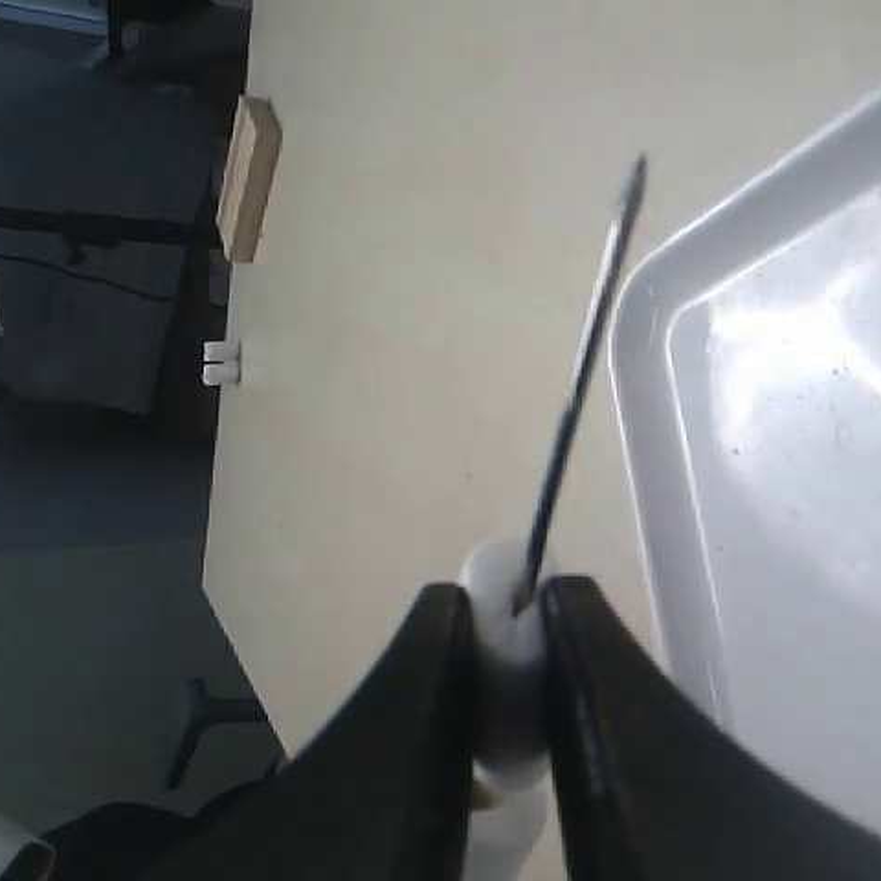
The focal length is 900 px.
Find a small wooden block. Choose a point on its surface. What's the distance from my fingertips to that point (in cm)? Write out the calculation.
Where the fingertips would meet: pixel (512, 656), depth ≈ 12.0 cm
Small wooden block: pixel (256, 142), depth ≈ 65.6 cm
Forward = object depth − fingertip depth = 65.6 − 12.0 = 53.6 cm
Right of the fingertips ≈ -17.8 cm
Down from the fingertips ≈ -22.2 cm
Total distance = √(forward² + right² + down²) = √(53.6² + (-17.8)² + (-22.2)²) = 60.7 cm
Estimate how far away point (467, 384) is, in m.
0.39
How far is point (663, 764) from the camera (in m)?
0.07
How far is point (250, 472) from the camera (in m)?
0.71
